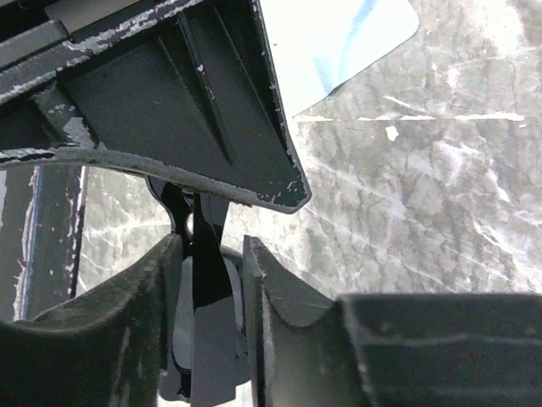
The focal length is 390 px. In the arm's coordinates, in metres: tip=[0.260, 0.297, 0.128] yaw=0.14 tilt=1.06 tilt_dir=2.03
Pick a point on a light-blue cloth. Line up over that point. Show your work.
Light-blue cloth: at (337, 25)
Where the gripper would land: (221, 246)
Gap right in the picture ≈ 0.024 m
Gap up in the picture ≈ 0.140 m
Picture right, in the arm's axes = (cos(yaw), sin(yaw)) = (cos(0.14), sin(0.14)) = (0.990, 0.140)
Picture up, in the arm's axes = (-sin(yaw), cos(yaw)) = (-0.140, 0.990)
Move = gap right × picture right + gap up × picture up = 0.024 × (0.990, 0.140) + 0.140 × (-0.140, 0.990) = (0.004, 0.142) m
Goal = tip + move = (0.260, 0.297) + (0.004, 0.142) = (0.264, 0.439) m
Length of the move = √(0.004² + 0.142²) = 0.142 m
Lined up already (within 0.02 m)? 0.142 ≥ 0.02, so no
